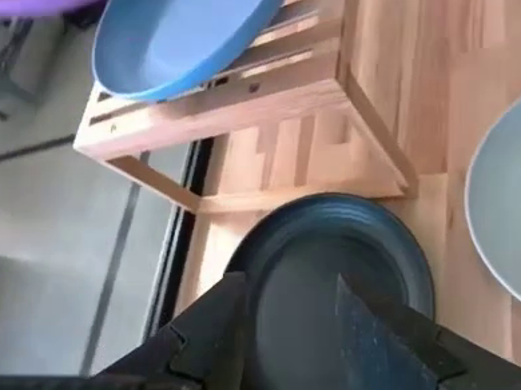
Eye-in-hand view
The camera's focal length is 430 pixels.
TCP approach offset of the black plate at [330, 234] (cm) ... 26
required lateral move for the black plate ... right
